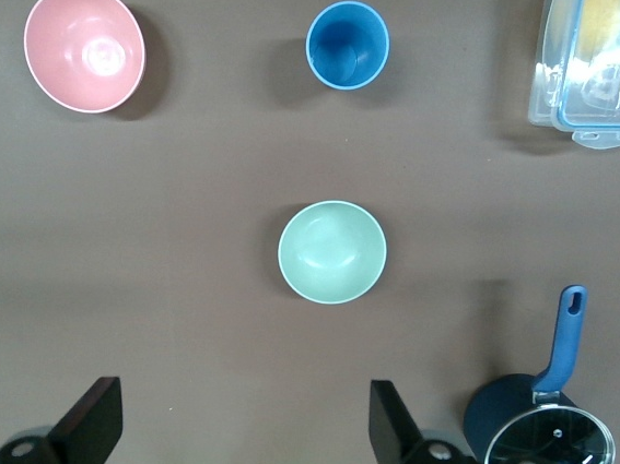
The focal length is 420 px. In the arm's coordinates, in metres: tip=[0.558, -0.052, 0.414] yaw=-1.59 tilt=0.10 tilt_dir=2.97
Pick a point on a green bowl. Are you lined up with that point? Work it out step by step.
Green bowl: at (331, 244)
Going straight down, the gripper lands at: (270, 212)
Error right in the picture ≈ 0.082 m
Error up in the picture ≈ -0.043 m
Picture right, in the arm's axes = (cos(yaw), sin(yaw)) = (cos(-1.59), sin(-1.59)) = (-0.019, -1.000)
Picture up, in the arm's axes = (-sin(yaw), cos(yaw)) = (1.000, -0.019)
Move = error right · picture right + error up · picture up = 0.082 · (-0.019, -1.000) + (-0.043) · (1.000, -0.019) = (-0.045, -0.081) m
Target = tip + move = (0.558, -0.052) + (-0.045, -0.081) = (0.513, -0.133) m
Distance to move = √((-0.045)² + (-0.081)²) = 0.093 m
Lined up (within 0.02 m)? 0.093 ≥ 0.02, so no
